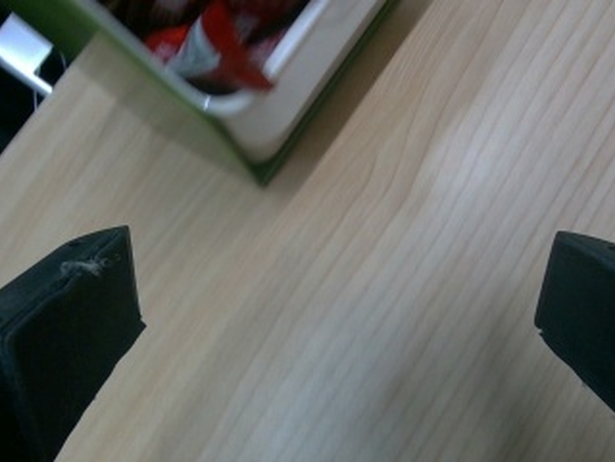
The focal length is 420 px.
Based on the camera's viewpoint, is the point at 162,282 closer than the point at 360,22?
No

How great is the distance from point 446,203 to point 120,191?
195 millimetres

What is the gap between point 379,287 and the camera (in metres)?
0.152

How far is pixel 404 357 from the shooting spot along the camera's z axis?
0.452 ft

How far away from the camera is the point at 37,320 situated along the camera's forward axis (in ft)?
0.197

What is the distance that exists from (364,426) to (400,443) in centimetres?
1.3

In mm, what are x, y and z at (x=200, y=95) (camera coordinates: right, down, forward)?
(-33, -42, 127)

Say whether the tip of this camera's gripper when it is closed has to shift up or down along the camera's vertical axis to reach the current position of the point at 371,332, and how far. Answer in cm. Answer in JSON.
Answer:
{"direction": "down", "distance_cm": 2.8}

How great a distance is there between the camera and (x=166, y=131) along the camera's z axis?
25.8 cm

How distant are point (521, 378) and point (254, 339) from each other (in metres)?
0.095

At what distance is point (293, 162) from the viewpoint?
7.75 inches

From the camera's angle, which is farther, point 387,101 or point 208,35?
point 387,101

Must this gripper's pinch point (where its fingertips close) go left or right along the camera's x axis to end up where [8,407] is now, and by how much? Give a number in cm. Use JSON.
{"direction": "left", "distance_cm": 4.9}

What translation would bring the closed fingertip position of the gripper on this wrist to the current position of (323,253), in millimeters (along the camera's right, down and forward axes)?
(0, 1, 55)

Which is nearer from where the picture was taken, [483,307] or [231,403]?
[483,307]

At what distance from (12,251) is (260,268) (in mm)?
216

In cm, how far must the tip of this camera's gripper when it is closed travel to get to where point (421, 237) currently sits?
5.2

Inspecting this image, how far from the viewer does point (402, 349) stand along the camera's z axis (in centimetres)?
13.9

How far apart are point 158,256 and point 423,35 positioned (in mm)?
167

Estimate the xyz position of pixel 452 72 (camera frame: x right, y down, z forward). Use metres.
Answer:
(0.061, -0.066, 0.176)

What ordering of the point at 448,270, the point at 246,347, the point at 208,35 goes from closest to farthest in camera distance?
the point at 208,35 → the point at 448,270 → the point at 246,347

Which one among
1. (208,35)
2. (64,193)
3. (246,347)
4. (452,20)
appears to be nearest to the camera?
(208,35)

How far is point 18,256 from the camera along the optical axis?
0.280m

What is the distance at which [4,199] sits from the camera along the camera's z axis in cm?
32.8

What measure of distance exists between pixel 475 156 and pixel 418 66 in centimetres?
5.6

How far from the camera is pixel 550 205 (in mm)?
136

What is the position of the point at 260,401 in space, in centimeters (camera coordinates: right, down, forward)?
(-1.8, 6.3, 15.5)
